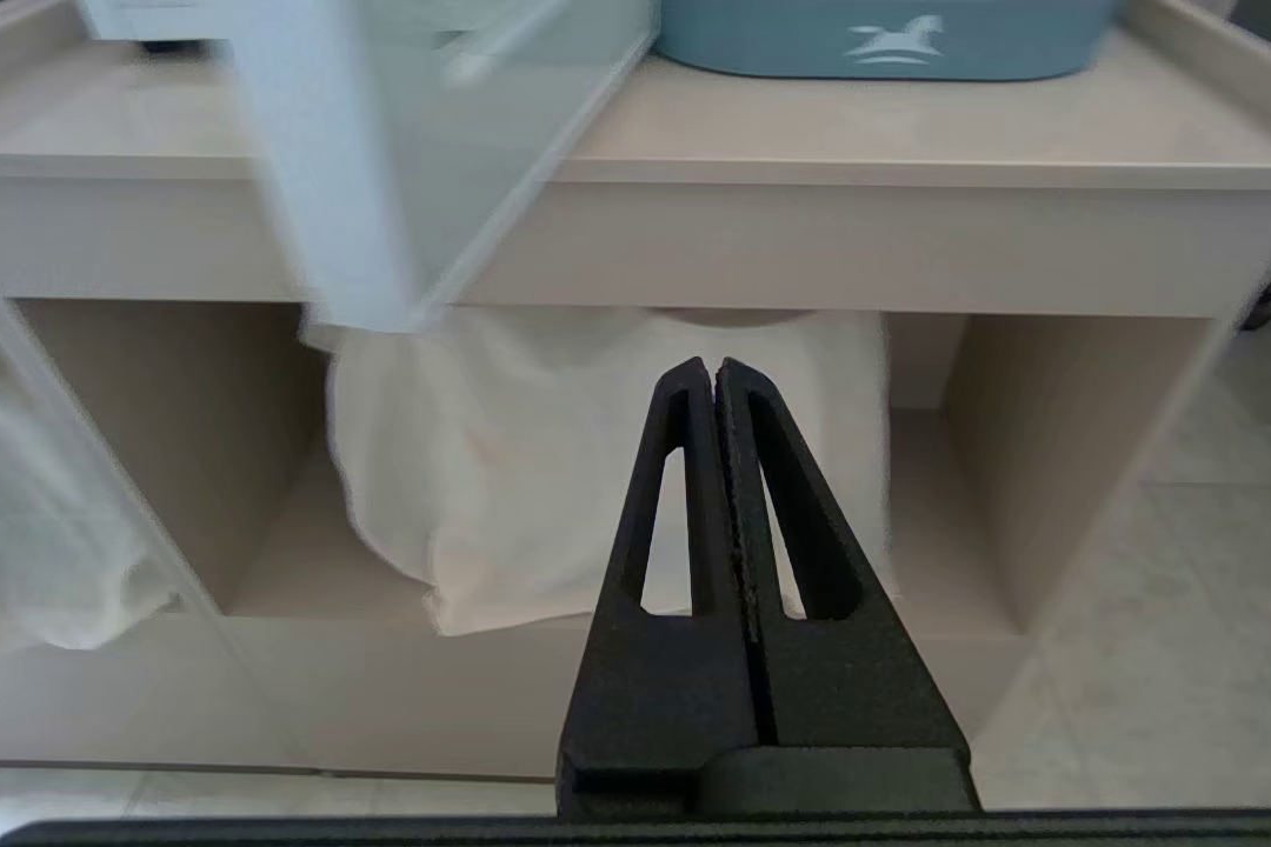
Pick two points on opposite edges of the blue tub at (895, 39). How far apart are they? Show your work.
Real span ~ 29.5 cm
Endpoints: (660, 39), (1098, 39)
Span in pixels = 1098 - 660 = 438 px
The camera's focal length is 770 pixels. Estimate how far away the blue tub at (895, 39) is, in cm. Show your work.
Depth = focal length * real span / span in pixels = 770 * 29.5 / 438 = 51.9 cm
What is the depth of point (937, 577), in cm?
81.7
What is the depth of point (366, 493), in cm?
74.3
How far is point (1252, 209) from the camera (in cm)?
43.9
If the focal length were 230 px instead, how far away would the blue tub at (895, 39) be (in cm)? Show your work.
Depth = focal length * real span / span in pixels = 230 * 29.5 / 438 = 15.5 cm
